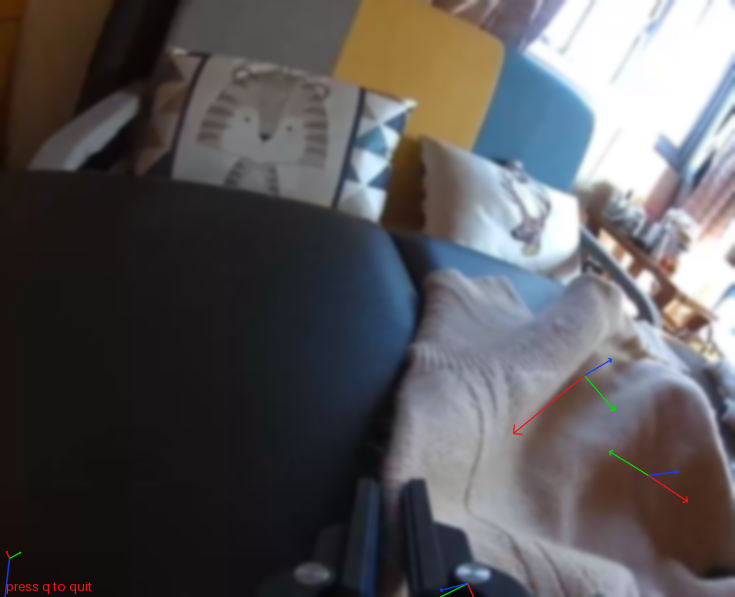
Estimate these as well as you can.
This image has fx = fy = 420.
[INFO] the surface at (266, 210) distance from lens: 41 centimeters.
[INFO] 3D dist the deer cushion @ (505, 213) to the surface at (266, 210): 65 centimeters.
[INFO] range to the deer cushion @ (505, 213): 90 centimeters.
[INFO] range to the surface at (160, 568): 14 centimeters.
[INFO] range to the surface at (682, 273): 138 centimeters.
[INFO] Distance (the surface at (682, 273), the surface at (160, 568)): 188 centimeters.
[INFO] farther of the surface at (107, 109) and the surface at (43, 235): The surface at (107, 109).
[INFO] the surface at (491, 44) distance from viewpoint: 89 centimeters.
